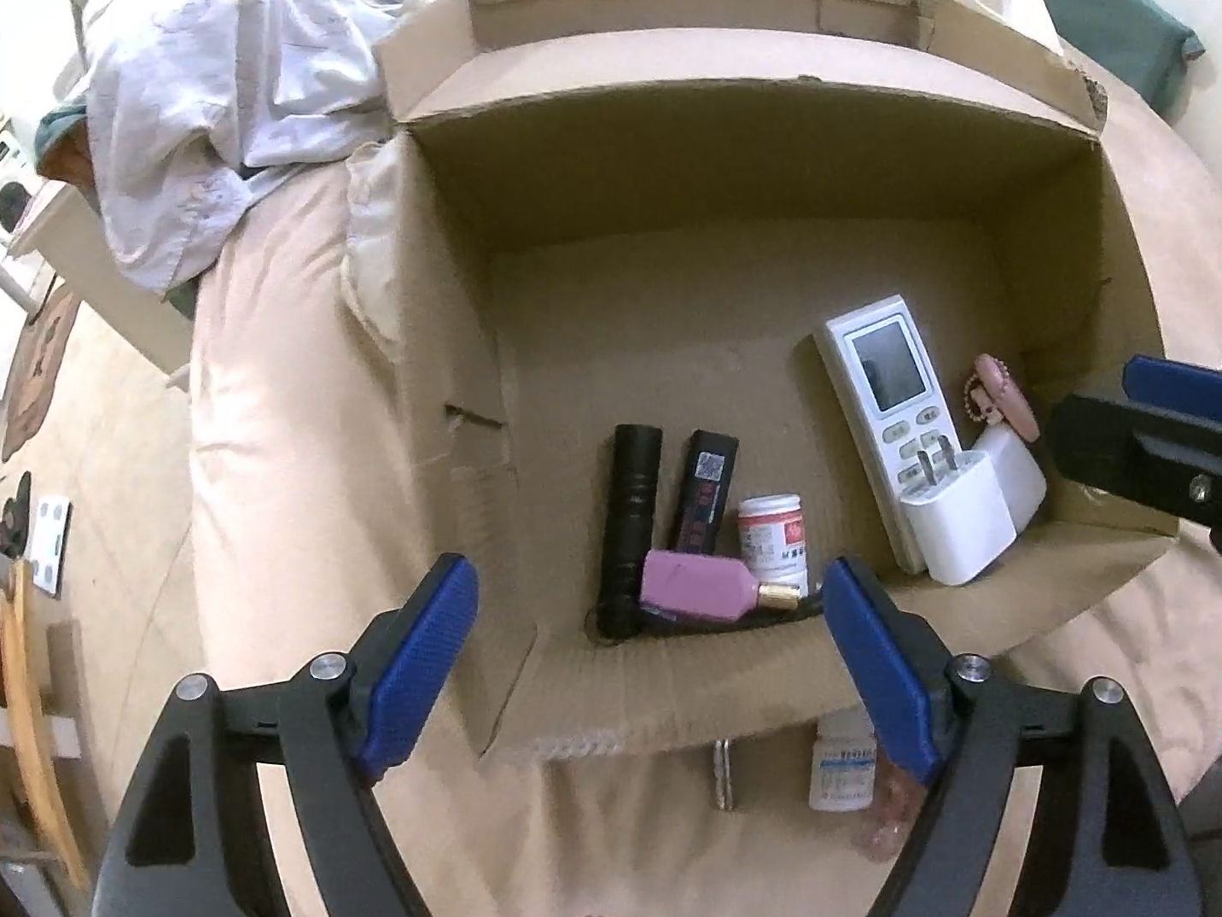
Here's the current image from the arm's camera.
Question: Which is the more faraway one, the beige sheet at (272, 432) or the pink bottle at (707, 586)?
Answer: The more distant is the beige sheet.

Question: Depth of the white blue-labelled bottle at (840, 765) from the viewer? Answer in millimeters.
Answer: I'd say 166 mm.

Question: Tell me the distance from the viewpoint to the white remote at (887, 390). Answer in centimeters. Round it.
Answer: Roughly 21 cm.

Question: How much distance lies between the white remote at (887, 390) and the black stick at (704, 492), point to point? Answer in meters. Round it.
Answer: Looks like 0.09 m.

